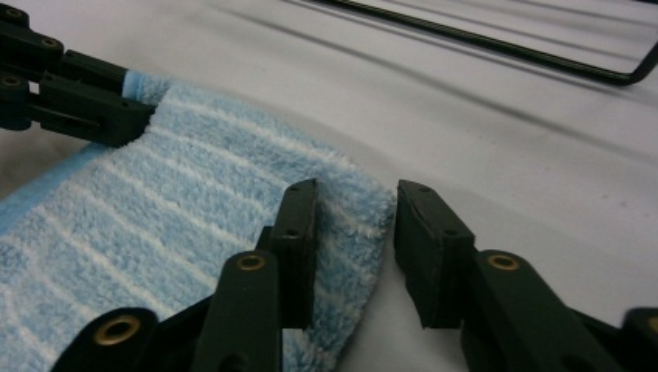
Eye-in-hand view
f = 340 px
(1) what is distance of the surface at (511, 130) to the camera
Report lengths in inches.
Solution: ~4.8 in
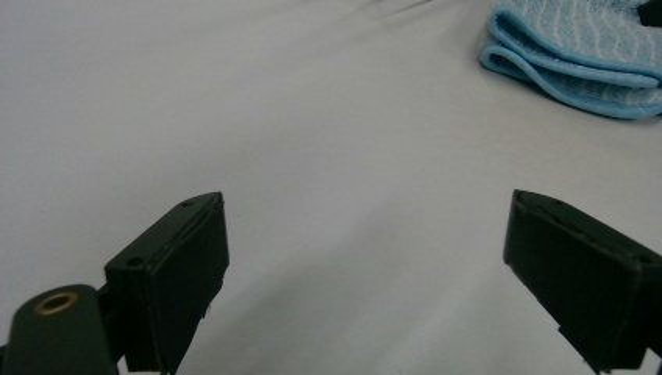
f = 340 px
(2) what is distance of the surface at (503, 183) to the camera
Report lengths in inches.
Solution: ~6.9 in
